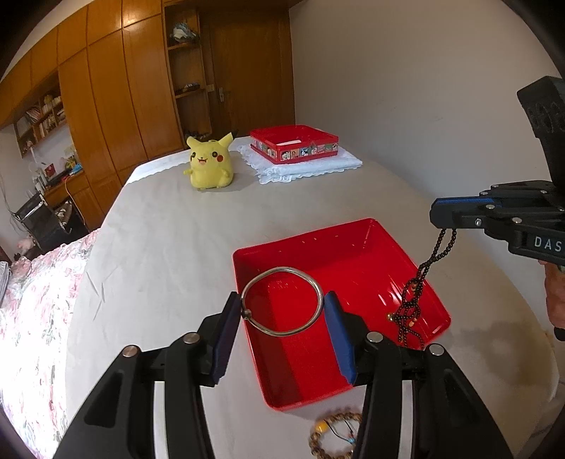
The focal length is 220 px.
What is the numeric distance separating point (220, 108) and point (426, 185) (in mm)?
2221

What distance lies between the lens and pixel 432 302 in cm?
23.9

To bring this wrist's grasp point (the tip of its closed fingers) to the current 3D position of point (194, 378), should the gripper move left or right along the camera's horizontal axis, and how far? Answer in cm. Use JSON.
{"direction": "left", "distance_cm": 2.8}

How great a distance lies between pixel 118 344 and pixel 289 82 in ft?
9.251

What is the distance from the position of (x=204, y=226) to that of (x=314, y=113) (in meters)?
2.059

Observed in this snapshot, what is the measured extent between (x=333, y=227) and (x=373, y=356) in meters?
0.291

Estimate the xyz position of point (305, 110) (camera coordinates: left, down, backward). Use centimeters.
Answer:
(-26.2, -146.1, -212.5)

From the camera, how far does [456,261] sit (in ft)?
1.153

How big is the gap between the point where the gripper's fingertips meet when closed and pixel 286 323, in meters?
0.189

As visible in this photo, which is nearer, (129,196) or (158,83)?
(129,196)

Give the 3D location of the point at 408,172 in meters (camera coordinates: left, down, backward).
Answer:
(-0.772, -0.417, -1.126)

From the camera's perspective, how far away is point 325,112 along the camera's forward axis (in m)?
1.763

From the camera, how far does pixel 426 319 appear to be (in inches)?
10.03

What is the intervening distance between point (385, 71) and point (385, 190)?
1.032m

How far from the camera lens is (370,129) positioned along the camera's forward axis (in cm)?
130.6

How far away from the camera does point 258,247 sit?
32.9cm

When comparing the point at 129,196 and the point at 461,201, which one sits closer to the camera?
the point at 461,201

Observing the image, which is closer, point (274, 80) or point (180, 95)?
point (180, 95)

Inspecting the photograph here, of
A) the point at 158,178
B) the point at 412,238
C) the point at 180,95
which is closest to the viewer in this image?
the point at 412,238

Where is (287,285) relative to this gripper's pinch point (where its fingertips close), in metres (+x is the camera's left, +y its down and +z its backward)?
(-0.008, 0.039, -0.218)

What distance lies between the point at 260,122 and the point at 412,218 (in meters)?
2.437

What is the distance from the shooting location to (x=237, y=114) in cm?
219.9

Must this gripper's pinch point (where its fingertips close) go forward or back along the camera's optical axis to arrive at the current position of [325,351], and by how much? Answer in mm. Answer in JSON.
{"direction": "forward", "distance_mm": 134}

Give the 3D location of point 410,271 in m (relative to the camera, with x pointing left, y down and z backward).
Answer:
(-0.192, 0.047, -0.285)

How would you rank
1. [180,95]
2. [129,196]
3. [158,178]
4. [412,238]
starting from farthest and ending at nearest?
[180,95] → [158,178] → [129,196] → [412,238]

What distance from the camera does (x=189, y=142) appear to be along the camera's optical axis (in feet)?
1.709

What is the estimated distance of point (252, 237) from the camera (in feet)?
1.434
